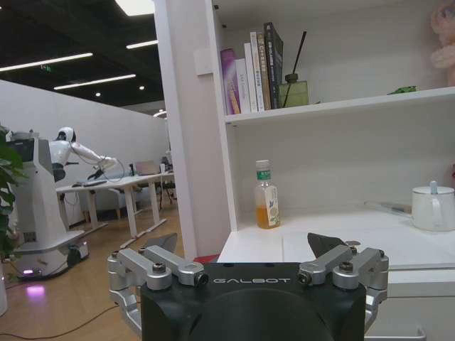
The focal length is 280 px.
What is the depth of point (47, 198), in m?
2.584
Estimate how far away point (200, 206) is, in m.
1.115
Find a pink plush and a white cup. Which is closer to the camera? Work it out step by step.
Pink plush: at (443, 18), depth ~ 84.1 cm
White cup: at (434, 202), depth ~ 64.9 cm
Compare the depths: 64.9 < 84.1
Closer to the camera: white cup
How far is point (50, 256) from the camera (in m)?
2.506
